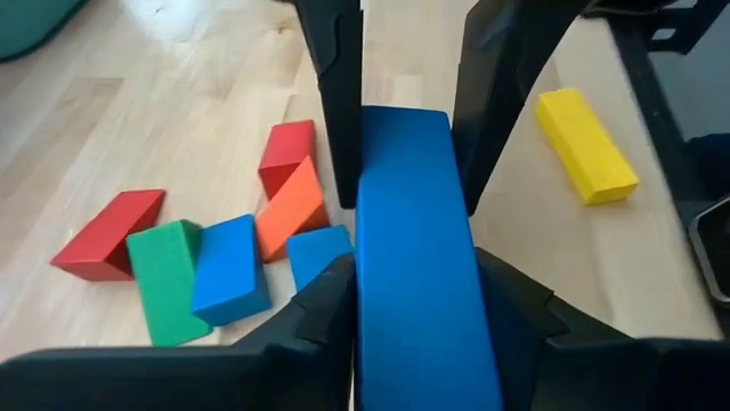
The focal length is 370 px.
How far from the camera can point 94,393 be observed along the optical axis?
0.04 meters

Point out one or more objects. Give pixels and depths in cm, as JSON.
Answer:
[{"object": "yellow block", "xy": [585, 144], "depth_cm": 20.5}]

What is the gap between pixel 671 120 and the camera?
226 mm

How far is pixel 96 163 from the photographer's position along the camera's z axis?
245 mm

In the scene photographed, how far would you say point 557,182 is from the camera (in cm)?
21.2

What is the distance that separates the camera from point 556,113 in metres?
0.22

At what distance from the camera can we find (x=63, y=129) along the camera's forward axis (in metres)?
0.26

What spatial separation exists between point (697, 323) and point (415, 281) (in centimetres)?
16.7

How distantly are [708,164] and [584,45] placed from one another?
11.8 cm

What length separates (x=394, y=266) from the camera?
86 millimetres

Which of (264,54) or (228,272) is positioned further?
(264,54)

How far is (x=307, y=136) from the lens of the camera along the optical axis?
224 millimetres

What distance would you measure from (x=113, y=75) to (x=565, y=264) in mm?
348

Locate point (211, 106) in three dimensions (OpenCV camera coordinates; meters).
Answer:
(-0.112, -0.074, 0.264)

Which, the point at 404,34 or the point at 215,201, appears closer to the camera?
the point at 215,201

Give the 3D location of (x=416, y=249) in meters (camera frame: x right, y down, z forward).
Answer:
(0.012, 0.010, 0.089)

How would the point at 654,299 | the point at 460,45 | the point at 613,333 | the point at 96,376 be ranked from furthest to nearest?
the point at 460,45 > the point at 654,299 > the point at 613,333 > the point at 96,376

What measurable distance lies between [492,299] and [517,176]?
0.15 metres
